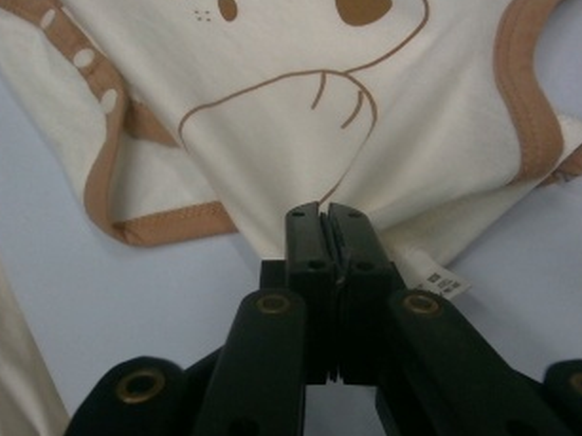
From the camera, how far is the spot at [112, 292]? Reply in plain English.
The depth is 12.4 cm.

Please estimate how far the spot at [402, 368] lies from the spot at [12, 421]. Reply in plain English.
14.9 cm or so.

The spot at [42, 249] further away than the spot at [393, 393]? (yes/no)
yes

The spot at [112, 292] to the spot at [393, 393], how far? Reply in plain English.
I'd say 9.0 cm.

